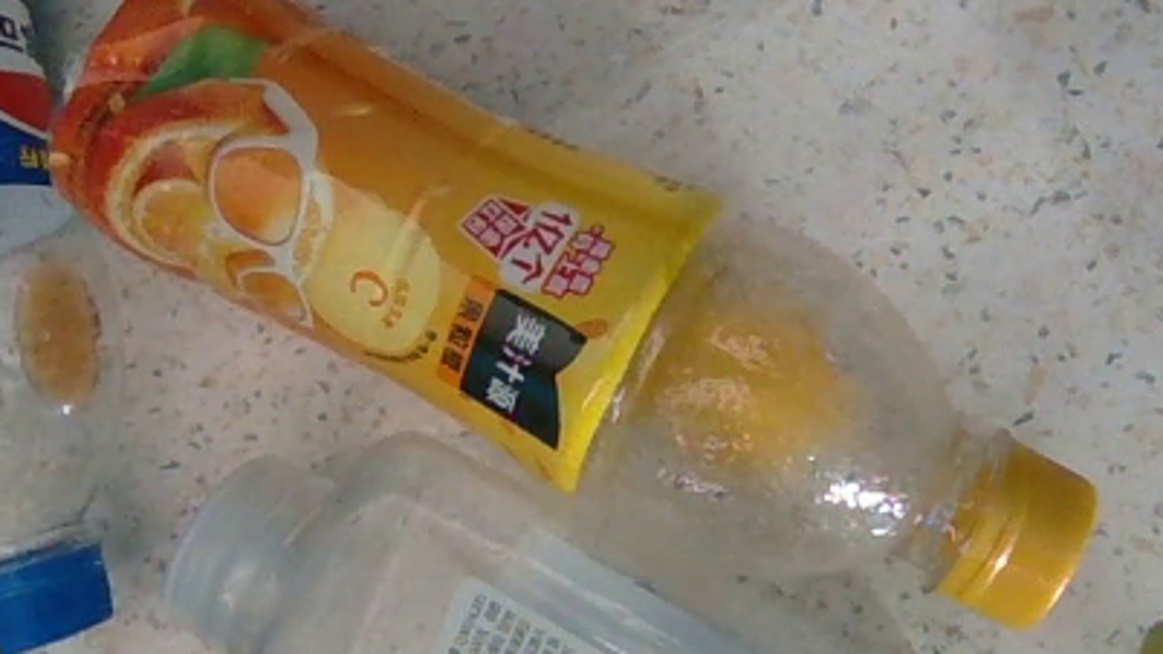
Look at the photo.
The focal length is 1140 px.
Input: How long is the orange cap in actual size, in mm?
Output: 28 mm
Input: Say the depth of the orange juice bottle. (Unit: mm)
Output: 187 mm
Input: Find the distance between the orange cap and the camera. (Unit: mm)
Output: 187 mm
